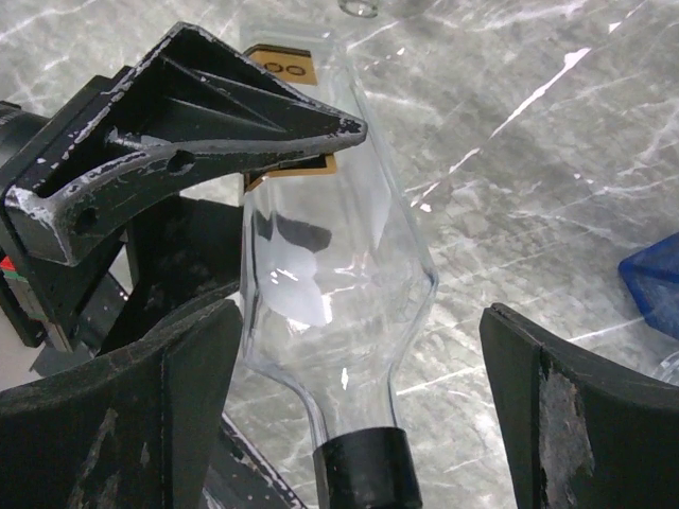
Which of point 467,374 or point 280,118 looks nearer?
point 280,118

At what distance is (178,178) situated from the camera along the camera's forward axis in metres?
0.149

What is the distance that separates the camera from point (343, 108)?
0.715ft

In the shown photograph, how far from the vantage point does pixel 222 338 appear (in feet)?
0.446

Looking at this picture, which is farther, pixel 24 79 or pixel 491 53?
pixel 24 79

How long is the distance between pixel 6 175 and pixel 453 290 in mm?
314

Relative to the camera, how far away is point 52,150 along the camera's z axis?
0.129 meters

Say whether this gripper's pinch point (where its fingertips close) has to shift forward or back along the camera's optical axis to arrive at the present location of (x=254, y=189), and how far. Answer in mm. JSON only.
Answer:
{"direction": "forward", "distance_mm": 21}

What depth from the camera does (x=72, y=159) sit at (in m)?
0.130

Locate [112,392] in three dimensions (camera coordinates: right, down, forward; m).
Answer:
(-0.039, 0.024, 0.083)

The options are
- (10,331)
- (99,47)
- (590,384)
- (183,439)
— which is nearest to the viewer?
(590,384)

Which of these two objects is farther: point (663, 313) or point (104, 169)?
point (663, 313)

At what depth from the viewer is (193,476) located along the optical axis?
11.6 cm

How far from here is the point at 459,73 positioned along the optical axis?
36.3 cm

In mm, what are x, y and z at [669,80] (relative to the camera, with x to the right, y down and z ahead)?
(254, -134, 330)

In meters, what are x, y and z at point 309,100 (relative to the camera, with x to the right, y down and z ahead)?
(-0.012, -0.063, 0.189)

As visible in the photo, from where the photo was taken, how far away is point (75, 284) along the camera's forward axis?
0.163m

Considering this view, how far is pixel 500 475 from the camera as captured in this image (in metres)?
0.377

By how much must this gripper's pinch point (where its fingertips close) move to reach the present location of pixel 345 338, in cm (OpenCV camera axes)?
(-0.5, 0.8, -0.6)

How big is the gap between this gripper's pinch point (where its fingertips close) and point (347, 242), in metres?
0.024

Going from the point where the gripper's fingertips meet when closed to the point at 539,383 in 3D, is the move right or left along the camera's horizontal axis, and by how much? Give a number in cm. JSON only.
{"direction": "right", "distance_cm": 3.4}

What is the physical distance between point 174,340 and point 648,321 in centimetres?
36.4

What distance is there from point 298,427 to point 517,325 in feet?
1.112

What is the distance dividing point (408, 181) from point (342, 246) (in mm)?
236

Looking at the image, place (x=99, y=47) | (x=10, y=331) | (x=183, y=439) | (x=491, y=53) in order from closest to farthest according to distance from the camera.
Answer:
(x=183, y=439) → (x=10, y=331) → (x=491, y=53) → (x=99, y=47)

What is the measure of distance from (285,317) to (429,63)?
297mm

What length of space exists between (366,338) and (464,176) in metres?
0.259
